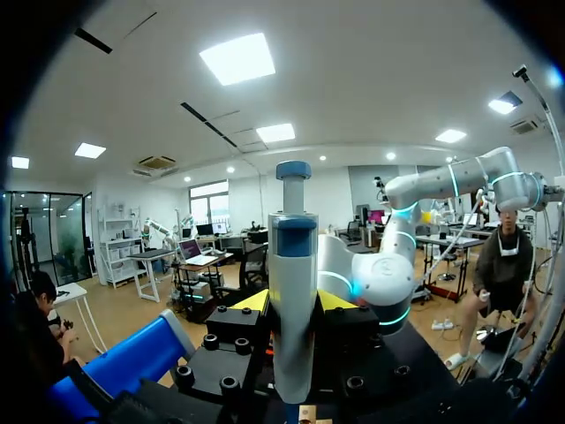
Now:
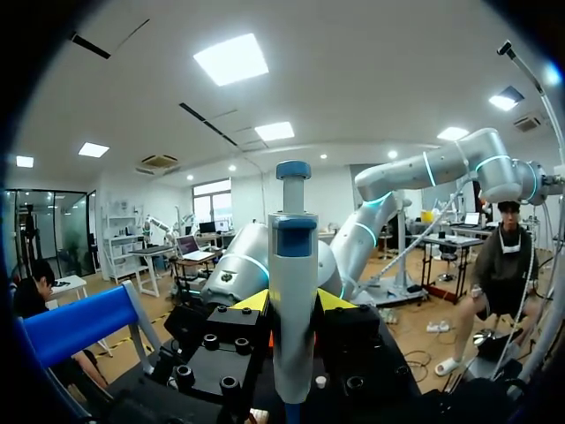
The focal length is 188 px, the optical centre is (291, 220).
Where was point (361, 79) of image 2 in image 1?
[366, 83]
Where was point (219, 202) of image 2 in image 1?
[216, 204]
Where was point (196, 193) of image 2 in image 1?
[193, 194]
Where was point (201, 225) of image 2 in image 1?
[198, 227]
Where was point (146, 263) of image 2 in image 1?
[144, 267]
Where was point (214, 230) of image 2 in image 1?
[211, 233]
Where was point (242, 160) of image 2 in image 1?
[241, 161]
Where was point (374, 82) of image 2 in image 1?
[378, 85]
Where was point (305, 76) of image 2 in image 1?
[310, 78]
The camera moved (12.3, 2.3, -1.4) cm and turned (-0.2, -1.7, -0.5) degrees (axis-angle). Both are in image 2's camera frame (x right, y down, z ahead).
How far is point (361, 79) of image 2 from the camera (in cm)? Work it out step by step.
Same point in image 1: (366, 83)
Lens distortion: too large to triangulate
Depth ≈ 161.8 cm
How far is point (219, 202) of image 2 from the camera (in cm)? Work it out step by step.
Same point in image 1: (216, 204)
Lens distortion: small
With the camera's turn undone = (216, 204) rotated by (0.2, 1.7, 0.5) degrees = (223, 203)
Shift in x = 223 − 219 = 4 px, too small to triangulate
Depth ≈ 568.2 cm
